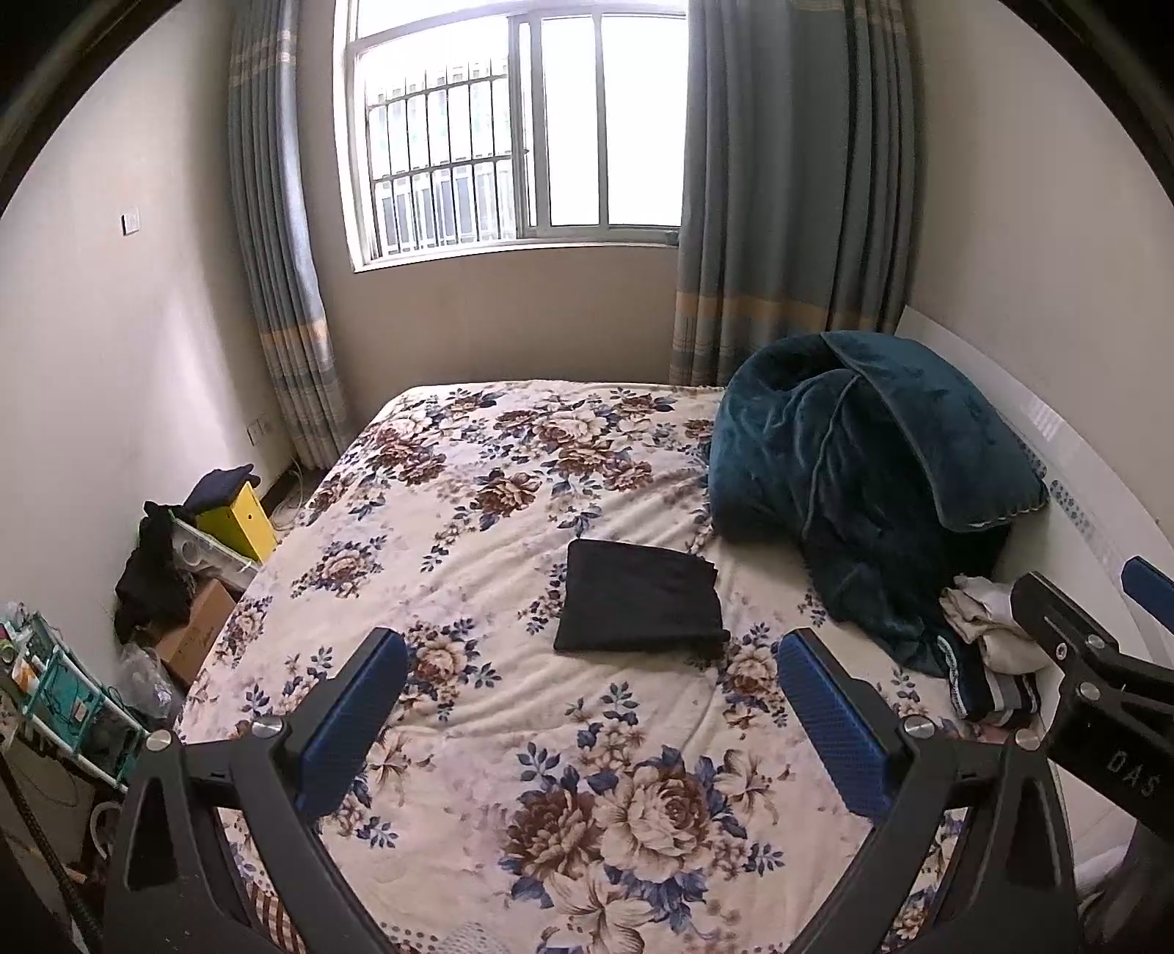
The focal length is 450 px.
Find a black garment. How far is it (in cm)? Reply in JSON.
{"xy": [639, 599], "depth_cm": 81.6}
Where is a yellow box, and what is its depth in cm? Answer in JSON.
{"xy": [235, 518], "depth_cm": 120.3}
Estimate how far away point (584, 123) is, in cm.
122.4
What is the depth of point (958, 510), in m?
0.66
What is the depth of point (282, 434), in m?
1.85
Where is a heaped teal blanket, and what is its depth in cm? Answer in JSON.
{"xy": [866, 470], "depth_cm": 82.9}
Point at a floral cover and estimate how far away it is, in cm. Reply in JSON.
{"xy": [514, 734], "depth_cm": 63.3}
